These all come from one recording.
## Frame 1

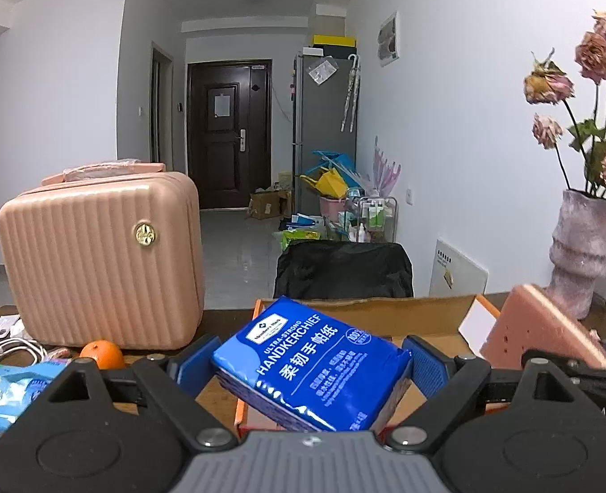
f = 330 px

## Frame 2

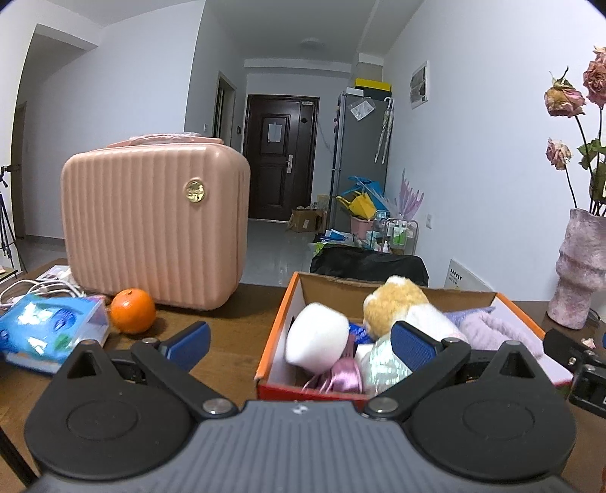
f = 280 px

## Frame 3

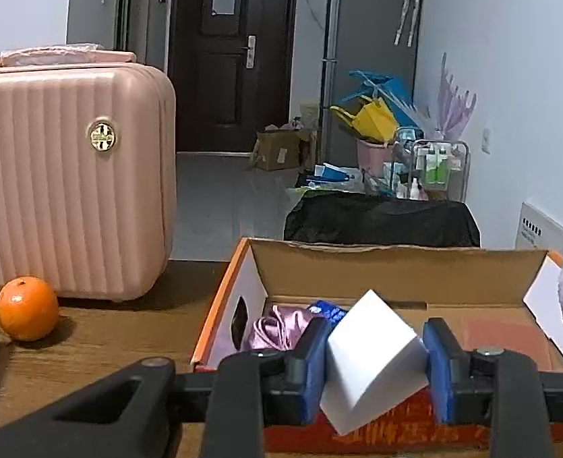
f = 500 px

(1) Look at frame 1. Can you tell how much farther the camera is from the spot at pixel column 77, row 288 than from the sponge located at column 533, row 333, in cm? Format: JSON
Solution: {"answer_cm": 18.0}
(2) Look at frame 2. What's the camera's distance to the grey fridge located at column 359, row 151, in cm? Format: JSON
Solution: {"answer_cm": 276.9}
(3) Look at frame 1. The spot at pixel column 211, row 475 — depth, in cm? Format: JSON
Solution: {"answer_cm": 4.6}
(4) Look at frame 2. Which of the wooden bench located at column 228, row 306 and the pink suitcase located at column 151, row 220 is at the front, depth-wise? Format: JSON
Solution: {"answer": "pink suitcase"}
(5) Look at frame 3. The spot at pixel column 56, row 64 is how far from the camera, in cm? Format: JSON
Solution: {"answer_cm": 49.5}
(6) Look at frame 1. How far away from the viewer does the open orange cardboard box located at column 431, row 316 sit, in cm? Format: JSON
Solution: {"answer_cm": 46.7}
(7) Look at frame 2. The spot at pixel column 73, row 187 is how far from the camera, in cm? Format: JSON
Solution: {"answer_cm": 32.2}
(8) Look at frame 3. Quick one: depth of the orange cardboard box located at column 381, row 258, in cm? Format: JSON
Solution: {"answer_cm": 51.1}
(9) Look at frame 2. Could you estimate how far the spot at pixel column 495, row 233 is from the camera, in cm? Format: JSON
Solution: {"answer_cm": 101.9}
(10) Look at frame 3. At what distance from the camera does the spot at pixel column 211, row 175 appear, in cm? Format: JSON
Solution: {"answer_cm": 419.7}
